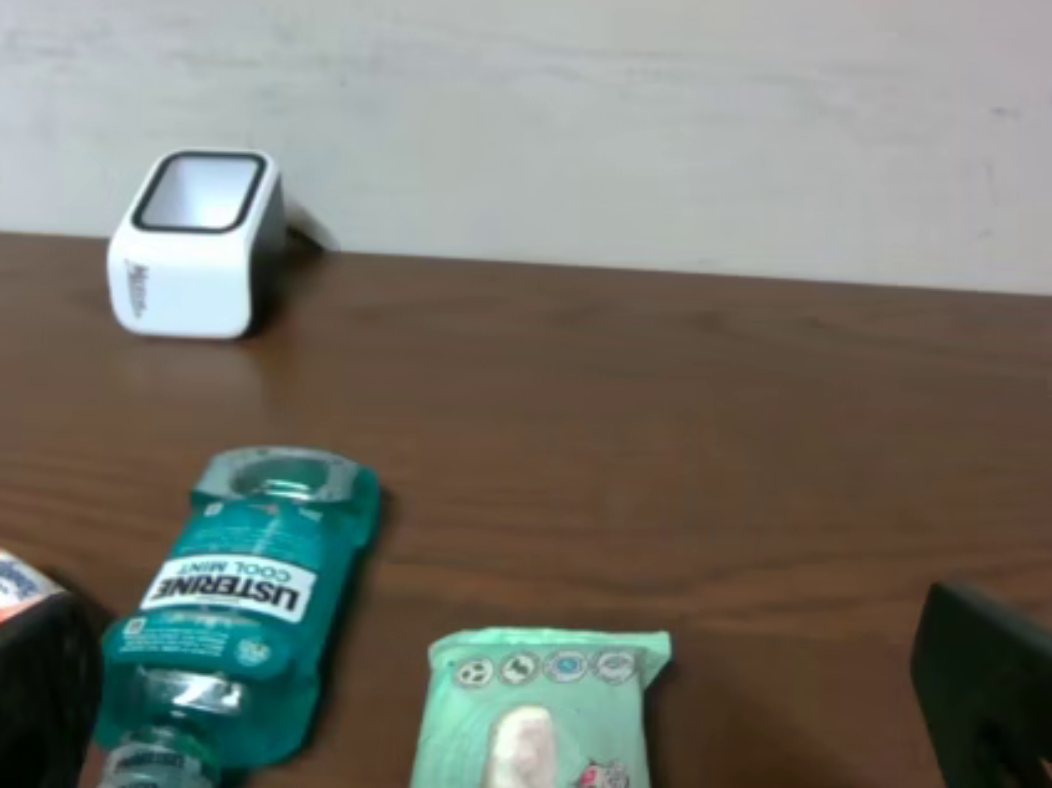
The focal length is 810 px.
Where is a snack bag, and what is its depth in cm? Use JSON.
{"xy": [530, 744], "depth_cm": 23.1}
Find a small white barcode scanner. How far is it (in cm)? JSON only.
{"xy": [197, 239], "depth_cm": 47.6}
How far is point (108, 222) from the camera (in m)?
0.63
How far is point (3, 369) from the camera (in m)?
0.47
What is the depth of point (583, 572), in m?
0.34
